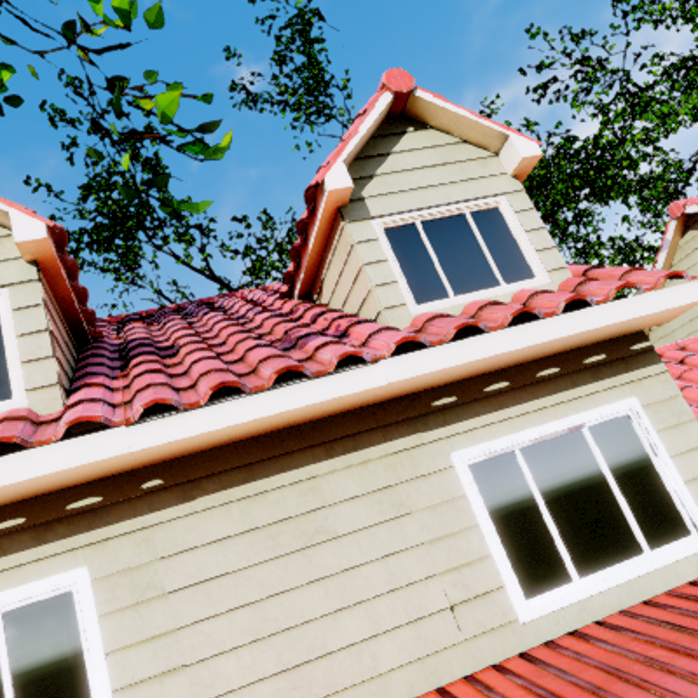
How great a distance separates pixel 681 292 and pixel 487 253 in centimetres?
175

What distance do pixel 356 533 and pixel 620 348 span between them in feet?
10.7

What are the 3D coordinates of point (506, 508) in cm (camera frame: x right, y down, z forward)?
(131, 136, 482)

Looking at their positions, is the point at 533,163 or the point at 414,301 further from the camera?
the point at 533,163

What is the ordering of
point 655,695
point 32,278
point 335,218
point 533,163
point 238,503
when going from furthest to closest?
point 533,163, point 335,218, point 32,278, point 238,503, point 655,695

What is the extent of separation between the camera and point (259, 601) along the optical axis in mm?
3976

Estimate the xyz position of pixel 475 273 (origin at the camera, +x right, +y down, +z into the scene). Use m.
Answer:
(1.23, -0.75, 5.81)

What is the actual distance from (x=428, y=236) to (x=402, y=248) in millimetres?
340

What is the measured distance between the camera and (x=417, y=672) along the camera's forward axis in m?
4.04

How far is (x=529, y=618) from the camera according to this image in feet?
14.5

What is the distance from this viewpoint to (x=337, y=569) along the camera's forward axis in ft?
13.8

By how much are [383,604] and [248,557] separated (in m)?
1.08

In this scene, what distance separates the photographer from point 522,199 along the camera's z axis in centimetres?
631

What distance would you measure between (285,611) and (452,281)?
11.3ft

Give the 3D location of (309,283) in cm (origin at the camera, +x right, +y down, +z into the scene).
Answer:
(-51, -80, 694)

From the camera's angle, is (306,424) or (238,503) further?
(306,424)

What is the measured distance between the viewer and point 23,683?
343 cm

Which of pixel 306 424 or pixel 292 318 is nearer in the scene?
pixel 306 424

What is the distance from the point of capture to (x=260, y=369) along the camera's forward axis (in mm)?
4472

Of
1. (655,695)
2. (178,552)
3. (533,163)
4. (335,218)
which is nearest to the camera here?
(655,695)

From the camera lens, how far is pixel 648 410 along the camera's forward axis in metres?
5.53

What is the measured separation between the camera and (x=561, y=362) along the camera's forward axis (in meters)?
5.53

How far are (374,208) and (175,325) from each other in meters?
2.80
